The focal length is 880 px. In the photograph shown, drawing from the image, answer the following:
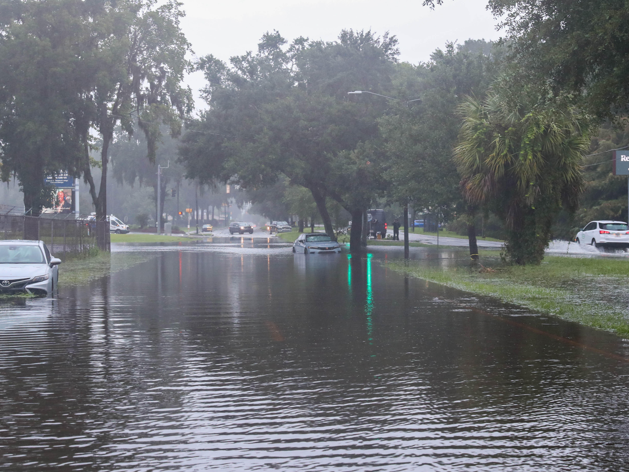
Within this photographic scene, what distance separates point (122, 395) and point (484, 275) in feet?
66.4

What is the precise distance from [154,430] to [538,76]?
12.8 metres

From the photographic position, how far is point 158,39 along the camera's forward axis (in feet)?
161

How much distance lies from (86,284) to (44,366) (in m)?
14.8

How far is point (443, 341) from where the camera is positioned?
41.9 feet

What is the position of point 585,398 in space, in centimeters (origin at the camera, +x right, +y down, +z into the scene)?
(260, 156, 856)

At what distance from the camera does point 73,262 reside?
37882mm

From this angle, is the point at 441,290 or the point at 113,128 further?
the point at 113,128

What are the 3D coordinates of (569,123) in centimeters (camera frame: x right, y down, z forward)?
(842, -372, 2935)

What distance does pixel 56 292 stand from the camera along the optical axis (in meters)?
21.2

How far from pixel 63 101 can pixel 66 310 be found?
97.2 feet

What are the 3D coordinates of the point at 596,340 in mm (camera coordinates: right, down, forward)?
(4055, 1505, 12791)

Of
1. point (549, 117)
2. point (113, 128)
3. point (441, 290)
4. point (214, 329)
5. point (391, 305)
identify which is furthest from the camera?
point (113, 128)

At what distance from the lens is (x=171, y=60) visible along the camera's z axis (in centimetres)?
4939

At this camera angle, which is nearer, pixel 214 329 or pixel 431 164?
pixel 214 329

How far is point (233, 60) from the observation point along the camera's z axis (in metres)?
58.1

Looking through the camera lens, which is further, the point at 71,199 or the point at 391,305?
the point at 71,199

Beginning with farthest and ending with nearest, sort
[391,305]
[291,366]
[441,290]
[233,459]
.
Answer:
1. [441,290]
2. [391,305]
3. [291,366]
4. [233,459]

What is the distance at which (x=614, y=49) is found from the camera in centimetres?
1502

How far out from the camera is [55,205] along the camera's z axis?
5493 cm

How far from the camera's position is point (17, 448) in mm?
6591

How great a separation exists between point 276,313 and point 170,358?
5943 millimetres

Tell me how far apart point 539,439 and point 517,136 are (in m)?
24.4
